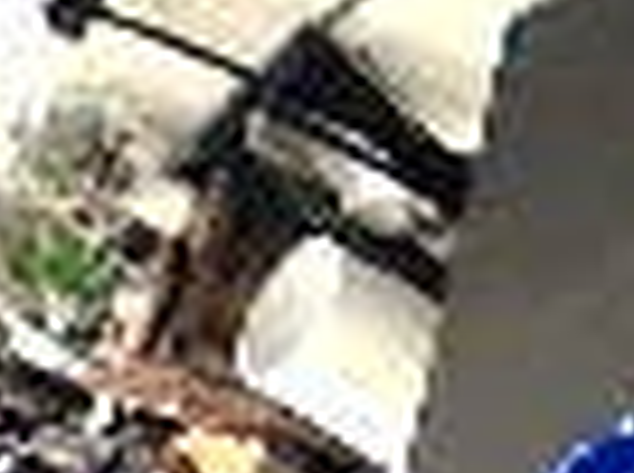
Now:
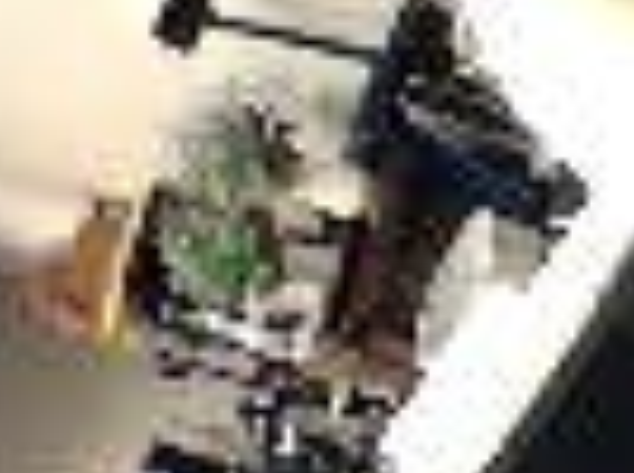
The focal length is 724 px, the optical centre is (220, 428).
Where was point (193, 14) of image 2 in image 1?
[87, 3]
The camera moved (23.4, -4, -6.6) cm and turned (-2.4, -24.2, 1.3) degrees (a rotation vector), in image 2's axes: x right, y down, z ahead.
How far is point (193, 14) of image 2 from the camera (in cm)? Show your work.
Match in image 1: (87, 3)
Lens distortion: too large to triangulate
Depth by eye ≈ 98.6 cm
